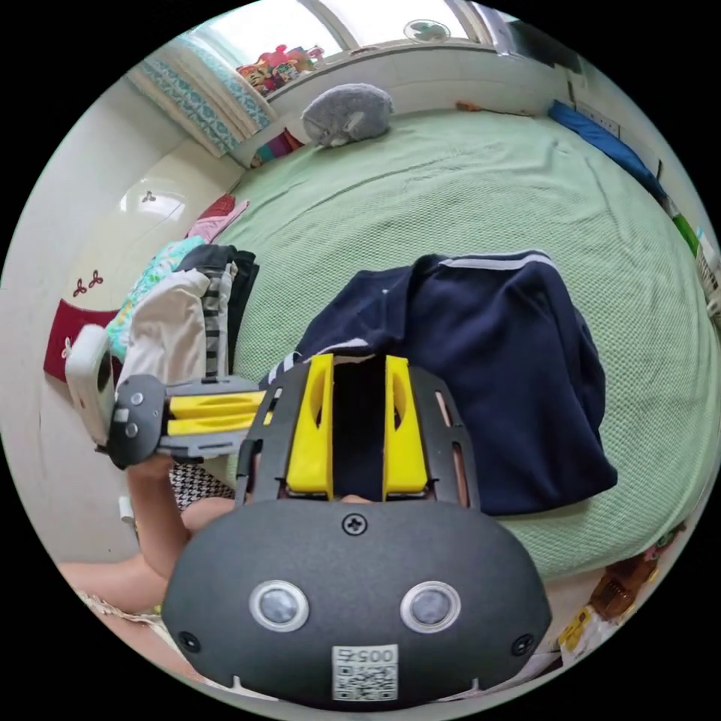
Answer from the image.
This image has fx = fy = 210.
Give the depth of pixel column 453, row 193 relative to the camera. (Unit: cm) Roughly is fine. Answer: 29 cm
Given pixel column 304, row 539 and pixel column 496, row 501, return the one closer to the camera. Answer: pixel column 304, row 539
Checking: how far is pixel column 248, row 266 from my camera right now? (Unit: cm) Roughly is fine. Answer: 40 cm
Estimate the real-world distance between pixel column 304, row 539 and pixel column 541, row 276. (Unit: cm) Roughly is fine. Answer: 26 cm
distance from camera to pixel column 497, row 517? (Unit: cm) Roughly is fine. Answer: 15 cm
